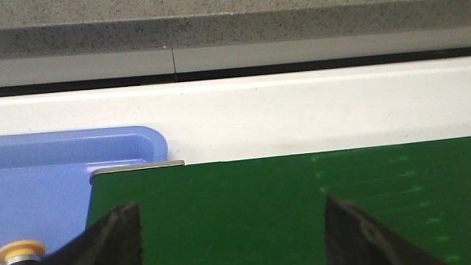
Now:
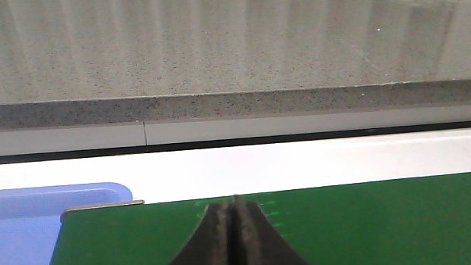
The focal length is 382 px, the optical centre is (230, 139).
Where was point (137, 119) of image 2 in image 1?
[164, 45]
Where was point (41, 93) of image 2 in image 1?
[47, 12]
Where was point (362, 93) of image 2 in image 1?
[444, 8]
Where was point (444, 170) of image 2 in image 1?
out of view
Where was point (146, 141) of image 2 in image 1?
[175, 69]
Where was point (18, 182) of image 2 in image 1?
[36, 119]
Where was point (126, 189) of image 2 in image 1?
[159, 136]
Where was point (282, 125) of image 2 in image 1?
[337, 48]
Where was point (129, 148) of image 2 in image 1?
[156, 77]
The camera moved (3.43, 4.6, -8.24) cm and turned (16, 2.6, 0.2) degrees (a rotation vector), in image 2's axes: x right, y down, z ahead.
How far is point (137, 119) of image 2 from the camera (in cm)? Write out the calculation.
In image 1: (164, 45)
Lens distortion: small
Corrected for the turn = (164, 45) rotated by (-16, -2.6, -0.2) degrees = (148, 153)
Disparity in y = 153 − 119 = 34 px
Pixels from centre = 153 − 139 = 14 px
Depth = (focal length × move down − pixels from centre × move ahead) ÷ disparity = (382 × 4.6 − 14 × (-8.24)) ÷ 34 = (1757.2 − (-115.36)) ÷ 34 = 1872.56 ÷ 34 = 55.1 cm
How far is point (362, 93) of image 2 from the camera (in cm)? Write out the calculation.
In image 1: (444, 8)
Lens distortion: small
Corrected for the turn = (444, 8) rotated by (-16, -2.6, -0.2) degrees = (411, 120)
Disparity in x = 411 − 362 = 49 px
Pixels from centre = 411 − 230 = 181 px
Depth = (focal length × move right − pixels from centre × move ahead) ÷ disparity = (382 × 3.43 − 181 × (-8.24)) ÷ 49 = (1310.26 − (-1491.44)) ÷ 49 = 2801.7 ÷ 49 = 57.2 cm
